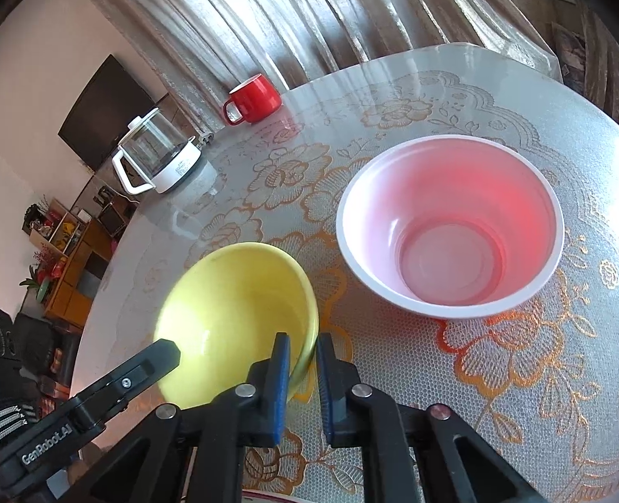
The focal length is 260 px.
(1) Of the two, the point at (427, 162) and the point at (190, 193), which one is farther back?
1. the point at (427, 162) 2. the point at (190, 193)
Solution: 2. the point at (190, 193)
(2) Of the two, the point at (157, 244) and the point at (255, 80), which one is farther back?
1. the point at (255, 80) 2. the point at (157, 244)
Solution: 1. the point at (255, 80)
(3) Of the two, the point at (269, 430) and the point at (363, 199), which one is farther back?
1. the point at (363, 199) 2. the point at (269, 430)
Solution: 1. the point at (363, 199)
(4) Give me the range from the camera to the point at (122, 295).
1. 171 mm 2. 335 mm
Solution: 2. 335 mm
